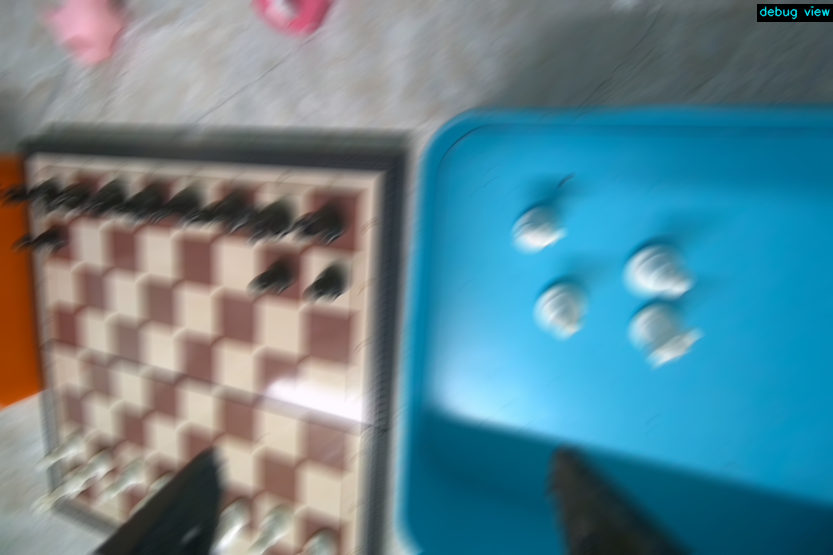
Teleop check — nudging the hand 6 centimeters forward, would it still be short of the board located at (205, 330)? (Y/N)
Y.

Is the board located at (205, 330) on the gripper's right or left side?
Left.

